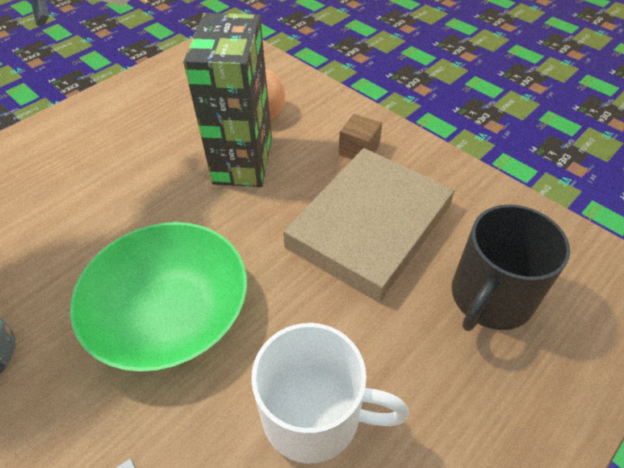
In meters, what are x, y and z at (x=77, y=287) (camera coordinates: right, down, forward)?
(-0.219, 0.050, 0.473)

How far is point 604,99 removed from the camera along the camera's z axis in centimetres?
221.5

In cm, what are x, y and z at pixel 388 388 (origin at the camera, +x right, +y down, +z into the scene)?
(6.9, 13.8, 45.0)

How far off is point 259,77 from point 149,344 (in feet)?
0.98

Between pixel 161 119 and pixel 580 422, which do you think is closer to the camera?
pixel 580 422

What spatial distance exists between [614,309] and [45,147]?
2.265 ft

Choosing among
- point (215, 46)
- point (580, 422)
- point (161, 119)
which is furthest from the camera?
point (161, 119)

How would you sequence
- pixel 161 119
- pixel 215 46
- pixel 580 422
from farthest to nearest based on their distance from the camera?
pixel 161 119, pixel 215 46, pixel 580 422

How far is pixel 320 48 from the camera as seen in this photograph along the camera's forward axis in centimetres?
248.9

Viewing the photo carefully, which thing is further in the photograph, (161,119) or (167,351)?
(161,119)

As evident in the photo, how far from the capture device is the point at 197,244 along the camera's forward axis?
1.716ft

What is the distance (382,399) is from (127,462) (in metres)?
0.21

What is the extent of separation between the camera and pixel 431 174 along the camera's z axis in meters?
0.62

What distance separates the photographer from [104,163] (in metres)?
0.64

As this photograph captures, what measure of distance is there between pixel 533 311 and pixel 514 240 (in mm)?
72

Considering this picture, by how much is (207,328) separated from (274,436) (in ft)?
0.44

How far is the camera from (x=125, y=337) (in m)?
0.48

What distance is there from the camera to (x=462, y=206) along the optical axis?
1.912ft

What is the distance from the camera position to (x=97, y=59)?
245.0 centimetres

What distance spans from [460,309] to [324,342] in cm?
16.0

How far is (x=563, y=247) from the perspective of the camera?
0.44 meters

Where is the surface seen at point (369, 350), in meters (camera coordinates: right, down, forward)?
(0.054, 0.110, 0.473)
